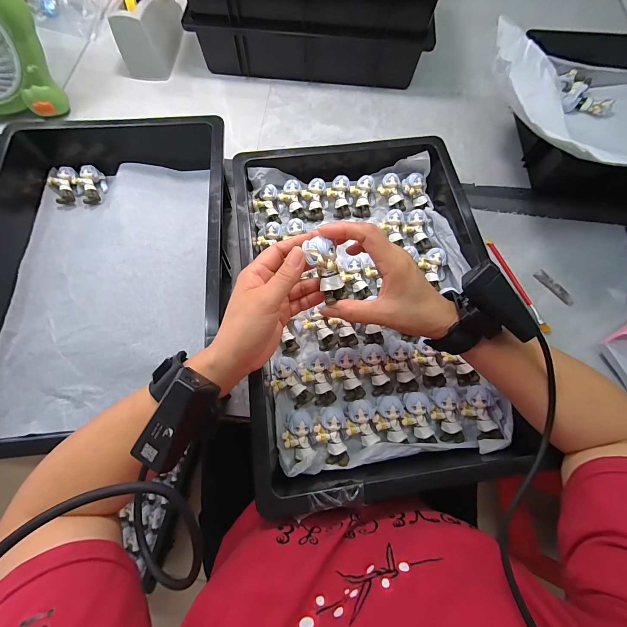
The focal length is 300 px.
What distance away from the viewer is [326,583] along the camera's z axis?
0.239 meters

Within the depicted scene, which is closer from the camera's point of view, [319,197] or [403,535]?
[403,535]

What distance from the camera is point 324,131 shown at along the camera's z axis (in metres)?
0.567

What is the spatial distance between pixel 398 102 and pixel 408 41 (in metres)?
0.091

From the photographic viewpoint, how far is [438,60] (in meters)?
0.610

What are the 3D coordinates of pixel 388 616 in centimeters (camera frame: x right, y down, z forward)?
(5.0, 20.1, 20.6)

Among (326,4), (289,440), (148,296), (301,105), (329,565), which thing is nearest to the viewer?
(329,565)

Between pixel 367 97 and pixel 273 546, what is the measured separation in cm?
72.7

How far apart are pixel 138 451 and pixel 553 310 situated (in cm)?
54.6

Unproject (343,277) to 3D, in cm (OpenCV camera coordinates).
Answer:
(4.1, -5.1, 41.1)

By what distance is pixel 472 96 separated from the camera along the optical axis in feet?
1.940

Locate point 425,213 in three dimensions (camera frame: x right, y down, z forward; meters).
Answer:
(0.171, -0.154, 0.456)

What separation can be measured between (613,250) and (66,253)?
857 millimetres

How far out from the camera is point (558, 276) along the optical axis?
18.23 inches

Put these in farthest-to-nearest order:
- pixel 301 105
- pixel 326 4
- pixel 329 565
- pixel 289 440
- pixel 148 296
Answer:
pixel 301 105, pixel 326 4, pixel 148 296, pixel 289 440, pixel 329 565

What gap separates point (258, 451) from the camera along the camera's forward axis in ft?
0.989

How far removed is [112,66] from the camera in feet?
2.009

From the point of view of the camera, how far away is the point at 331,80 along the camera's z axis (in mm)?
586

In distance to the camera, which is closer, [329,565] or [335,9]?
[329,565]

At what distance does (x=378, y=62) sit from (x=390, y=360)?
556 millimetres

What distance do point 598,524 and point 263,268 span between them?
32.1cm

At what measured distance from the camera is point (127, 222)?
0.445m

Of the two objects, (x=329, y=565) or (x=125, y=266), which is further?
(x=125, y=266)
